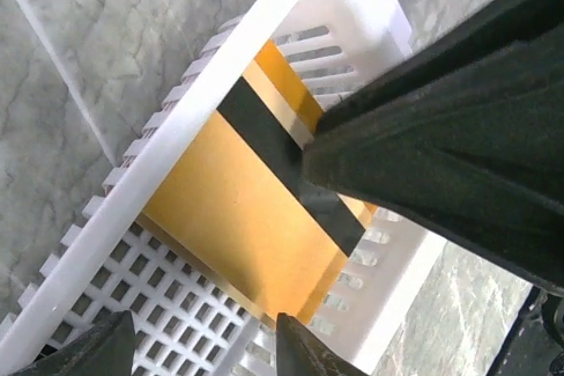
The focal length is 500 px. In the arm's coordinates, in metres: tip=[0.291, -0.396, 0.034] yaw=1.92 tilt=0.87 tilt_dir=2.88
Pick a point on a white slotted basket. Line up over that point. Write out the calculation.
White slotted basket: pixel (338, 27)
Spot straight below the gripper: (178, 310)
Error right in the image ≈ 0.030 m
Error up in the image ≈ 0.082 m
Image right, in the arm's axes = (cos(yaw), sin(yaw)) = (cos(1.92), sin(1.92)) = (-0.342, 0.940)
Image up, in the arm's axes = (-sin(yaw), cos(yaw)) = (-0.940, -0.342)
Move = error right * image right + error up * image up = 0.030 * (-0.342, 0.940) + 0.082 * (-0.940, -0.342) = (-0.087, 0.000) m
New position = tip + move = (0.291, -0.396) + (-0.087, 0.000) = (0.204, -0.396) m
Distance to move = sqrt((-0.087)^2 + 0.000^2) = 0.087 m
Lined up before moving (within 0.02 m)? 0.087 >= 0.02, so no
